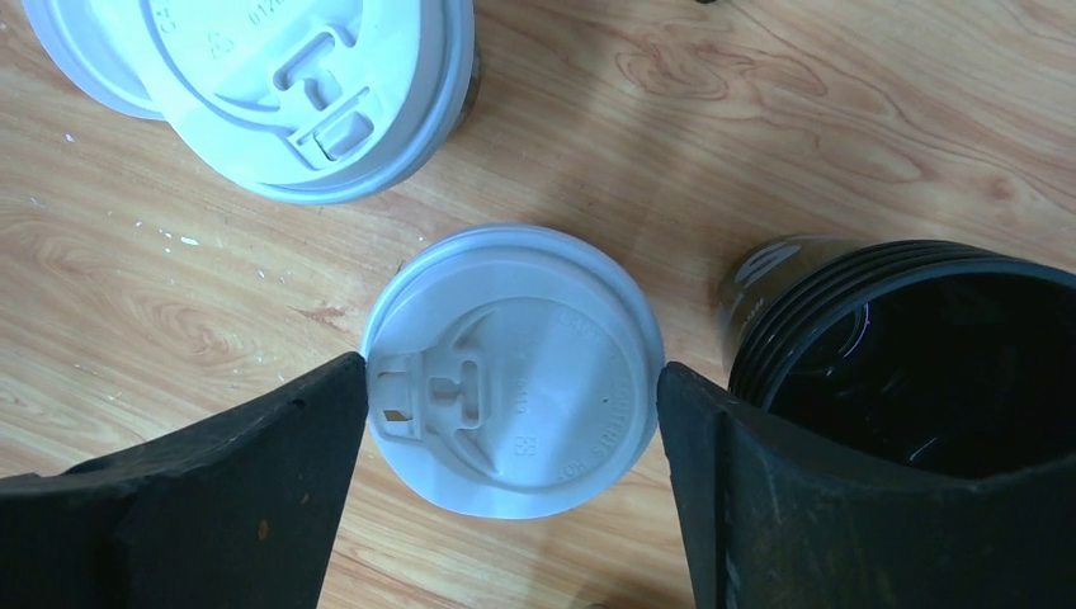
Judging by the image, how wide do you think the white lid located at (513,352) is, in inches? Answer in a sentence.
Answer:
The white lid located at (513,352) is approximately 3.2 inches in width.
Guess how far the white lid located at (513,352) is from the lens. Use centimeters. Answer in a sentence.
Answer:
In this image, the depth of the white lid located at (513,352) is roughly 14.4 centimeters.
